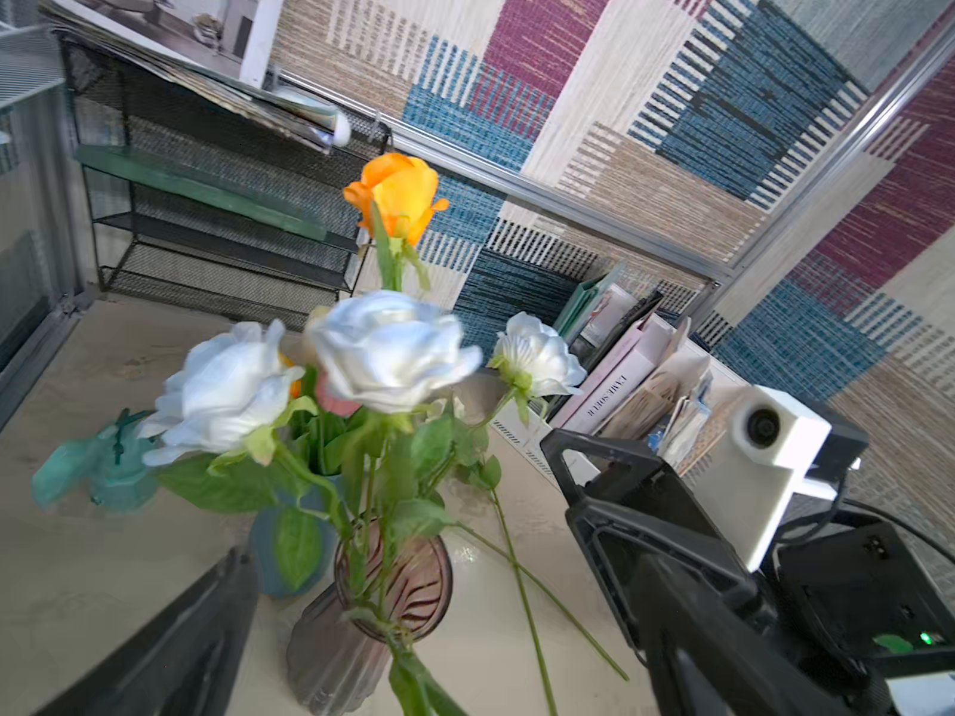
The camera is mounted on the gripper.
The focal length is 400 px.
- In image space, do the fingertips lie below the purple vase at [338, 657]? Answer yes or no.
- No.
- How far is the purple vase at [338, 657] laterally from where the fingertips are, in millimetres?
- 94 mm left, approximately.
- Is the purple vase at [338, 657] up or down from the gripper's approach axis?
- It's down in the gripper's frame.
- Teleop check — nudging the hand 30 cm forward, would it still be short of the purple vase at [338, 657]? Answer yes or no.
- no
